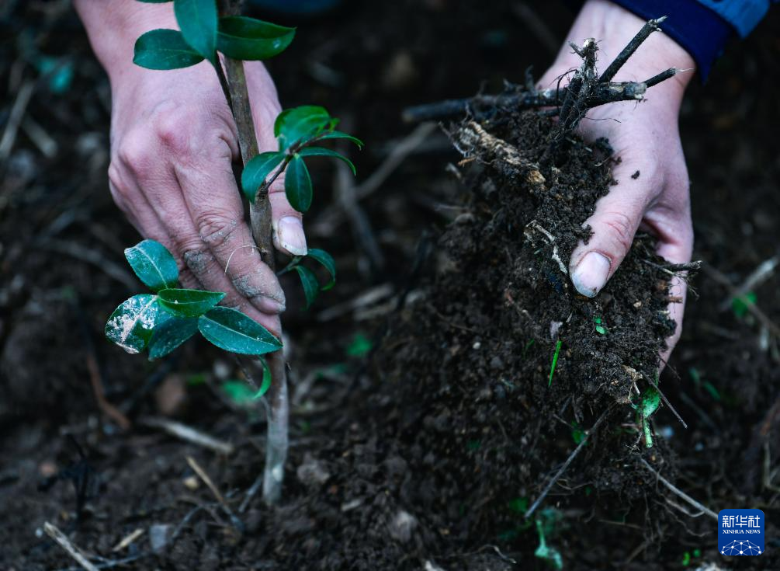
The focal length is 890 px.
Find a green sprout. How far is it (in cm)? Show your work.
Position in the image: (647, 412)
Edges: (645, 445), (650, 387)
Size in pixels = √((650 − 645)² + (445 − 387)²) = 58 px
Physical size ≈ 3.0 cm
Depth = focal length × physical size / size in pixels = 890 × 3.0 / 58 = 46.0 cm
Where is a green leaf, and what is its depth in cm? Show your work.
Position in the image: (237, 332)
Edges: (198, 318), (280, 347)
Size in pixels = √((280 − 198)² + (347 − 318)²) = 87 px
Physical size ≈ 4.2 cm
Depth = focal length × physical size / size in pixels = 890 × 4.2 / 87 = 43.0 cm
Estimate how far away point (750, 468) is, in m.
0.55
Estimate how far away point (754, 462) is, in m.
0.55
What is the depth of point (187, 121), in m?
0.47
